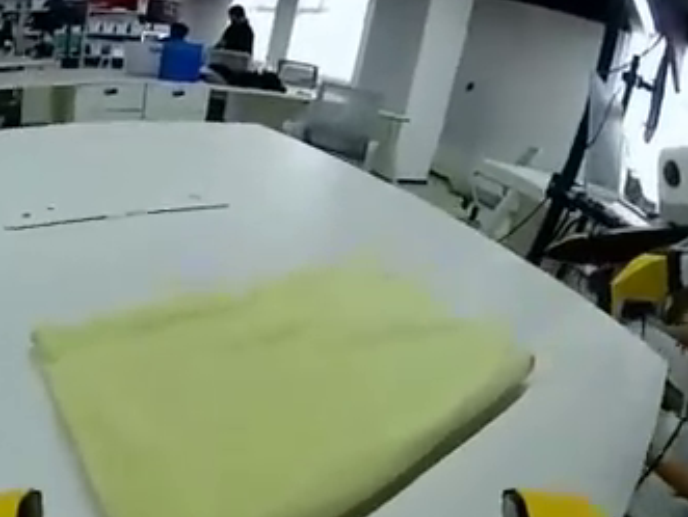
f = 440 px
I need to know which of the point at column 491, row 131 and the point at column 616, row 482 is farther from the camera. The point at column 491, row 131 sits farther back.
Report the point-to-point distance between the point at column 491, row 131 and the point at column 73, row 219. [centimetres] Roughly 532.0 cm in a straight line.
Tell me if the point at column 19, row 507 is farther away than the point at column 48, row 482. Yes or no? No.
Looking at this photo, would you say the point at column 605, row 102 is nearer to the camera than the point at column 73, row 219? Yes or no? No.
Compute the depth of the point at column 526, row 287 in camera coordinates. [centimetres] Roughly 61.8 cm.
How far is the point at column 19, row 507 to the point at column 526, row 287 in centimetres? ~65.2 cm
